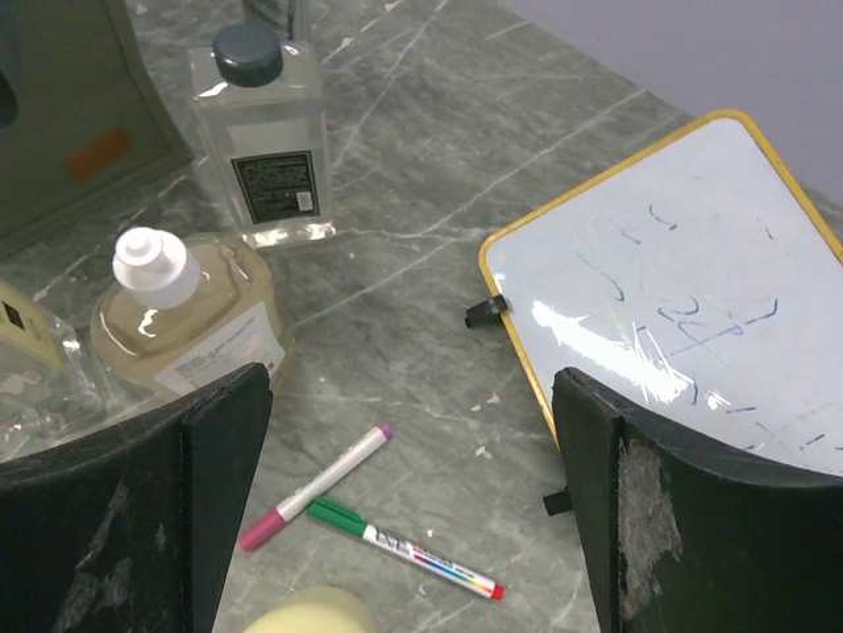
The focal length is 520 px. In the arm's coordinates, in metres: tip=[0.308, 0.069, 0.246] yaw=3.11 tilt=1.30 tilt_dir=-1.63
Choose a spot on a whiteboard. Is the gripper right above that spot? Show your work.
Whiteboard: at (680, 277)
Where the gripper would land: (390, 471)
Error right in the image ~ 0.189 m
Error up in the image ~ 0.118 m
Image right, in the arm's axes = (cos(yaw), sin(yaw)) = (cos(3.11), sin(3.11)) = (-1.000, 0.032)
Image up, in the arm's axes = (-sin(yaw), cos(yaw)) = (-0.032, -1.000)
Move = error right * image right + error up * image up = 0.189 * (-1.000, 0.032) + 0.118 * (-0.032, -1.000) = (-0.193, -0.112) m
Target = tip + move = (0.308, 0.069) + (-0.193, -0.112) = (0.115, -0.043) m
Length of the move = sqrt((-0.193)**2 + (-0.112)**2) = 0.223 m
Lined up (within 0.02 m)? 0.223 >= 0.02, so no
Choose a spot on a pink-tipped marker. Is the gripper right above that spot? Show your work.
Pink-tipped marker: at (268, 526)
Where the gripper would land: (390, 471)
Error right in the image ~ -0.079 m
Error up in the image ~ -0.039 m
Image right, in the arm's axes = (cos(yaw), sin(yaw)) = (cos(3.11), sin(3.11)) = (-1.000, 0.032)
Image up, in the arm's axes = (-sin(yaw), cos(yaw)) = (-0.032, -1.000)
Move = error right * image right + error up * image up = -0.079 * (-1.000, 0.032) + (-0.039) * (-0.032, -1.000) = (0.080, 0.036) m
Target = tip + move = (0.308, 0.069) + (0.080, 0.036) = (0.388, 0.105) m
Length of the move = sqrt(0.080**2 + 0.036**2) = 0.088 m
Lined up (within 0.02 m)? 0.088 >= 0.02, so no
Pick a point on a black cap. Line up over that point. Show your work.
Black cap: at (246, 49)
Where the gripper would land: (390, 471)
Error right in the image ~ -0.089 m
Error up in the image ~ 0.192 m
Image right, in the arm's axes = (cos(yaw), sin(yaw)) = (cos(3.11), sin(3.11)) = (-1.000, 0.032)
Image up, in the arm's axes = (-sin(yaw), cos(yaw)) = (-0.032, -1.000)
Move = error right * image right + error up * image up = -0.089 * (-1.000, 0.032) + 0.192 * (-0.032, -1.000) = (0.083, -0.195) m
Target = tip + move = (0.308, 0.069) + (0.083, -0.195) = (0.391, -0.126) m
Length of the move = sqrt(0.083**2 + (-0.195)**2) = 0.212 m
Lined up before moving (within 0.02 m)? 0.212 >= 0.02, so no
